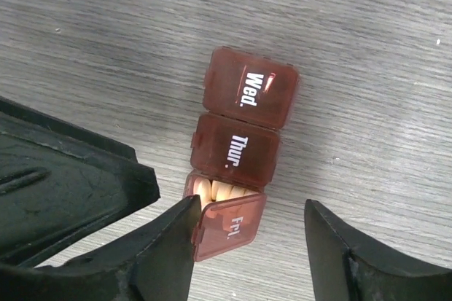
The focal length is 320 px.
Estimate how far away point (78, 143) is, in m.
0.096
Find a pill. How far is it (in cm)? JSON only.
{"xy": [225, 187], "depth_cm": 14.6}
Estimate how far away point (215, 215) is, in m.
0.129
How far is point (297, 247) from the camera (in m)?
0.183
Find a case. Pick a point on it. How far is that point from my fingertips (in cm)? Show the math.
Where the fingertips would meet: at (249, 206), depth ≈ 14.9 cm
Case: at (235, 137), depth ≈ 14.2 cm
Ahead = object depth - fingertip depth = 14.2 - 14.9 = -0.7 cm
Right of the fingertips ≈ -0.6 cm
Down from the fingertips ≈ -3.2 cm
Total distance = sqrt(ahead^2 + right^2 + down^2) = sqrt((-0.7)^2 + (-0.6)^2 + (-3.2)^2) = 3.3 cm
